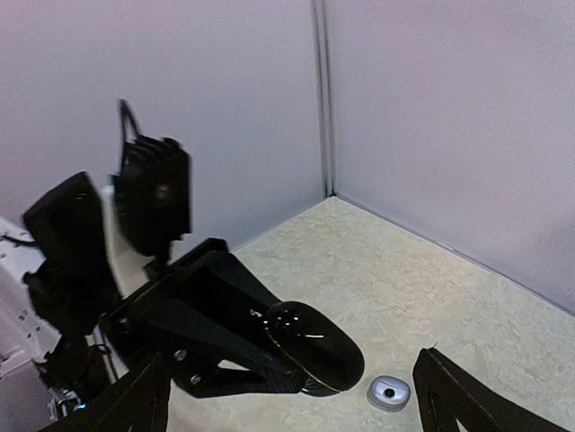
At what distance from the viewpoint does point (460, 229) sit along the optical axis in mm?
621

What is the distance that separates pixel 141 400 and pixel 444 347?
51.2 cm

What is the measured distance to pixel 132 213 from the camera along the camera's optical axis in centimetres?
12.4

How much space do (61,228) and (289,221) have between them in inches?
25.76

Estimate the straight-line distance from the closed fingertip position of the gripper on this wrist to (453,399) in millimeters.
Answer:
52

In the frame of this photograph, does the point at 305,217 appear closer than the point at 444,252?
No

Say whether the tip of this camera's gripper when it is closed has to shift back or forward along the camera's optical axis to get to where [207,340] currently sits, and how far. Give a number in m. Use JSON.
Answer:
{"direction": "forward", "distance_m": 0.038}

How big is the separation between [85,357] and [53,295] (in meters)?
0.249

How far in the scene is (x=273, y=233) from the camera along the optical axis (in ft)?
2.521

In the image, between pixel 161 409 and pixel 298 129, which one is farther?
pixel 298 129

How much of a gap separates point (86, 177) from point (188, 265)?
10.0 cm

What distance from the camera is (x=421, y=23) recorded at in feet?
1.600

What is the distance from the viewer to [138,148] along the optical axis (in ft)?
0.394

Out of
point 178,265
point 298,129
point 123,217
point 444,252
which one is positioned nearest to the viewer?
point 123,217

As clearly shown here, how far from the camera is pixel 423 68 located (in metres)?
0.536

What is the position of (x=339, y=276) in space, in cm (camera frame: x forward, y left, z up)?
(62.1, -10.4, -12.8)

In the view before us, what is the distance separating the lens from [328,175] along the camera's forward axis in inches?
35.56

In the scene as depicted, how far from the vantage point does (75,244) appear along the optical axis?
0.176m

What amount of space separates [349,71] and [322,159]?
0.277 metres

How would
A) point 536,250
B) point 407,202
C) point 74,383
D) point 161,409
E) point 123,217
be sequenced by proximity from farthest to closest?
point 407,202, point 536,250, point 74,383, point 123,217, point 161,409

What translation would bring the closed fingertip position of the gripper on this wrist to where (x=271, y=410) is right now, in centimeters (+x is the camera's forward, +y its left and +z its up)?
(30.1, 2.6, -24.0)

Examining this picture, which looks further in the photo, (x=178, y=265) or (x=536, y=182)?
(x=536, y=182)

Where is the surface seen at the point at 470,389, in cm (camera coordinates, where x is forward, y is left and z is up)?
(6.2, -4.8, -4.6)

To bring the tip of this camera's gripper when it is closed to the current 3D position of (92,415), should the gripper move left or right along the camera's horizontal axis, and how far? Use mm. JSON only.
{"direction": "left", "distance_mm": 49}

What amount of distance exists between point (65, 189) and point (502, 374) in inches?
24.18

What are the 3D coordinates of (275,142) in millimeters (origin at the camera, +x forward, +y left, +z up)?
(749, 33, 179)

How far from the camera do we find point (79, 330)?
0.210 metres
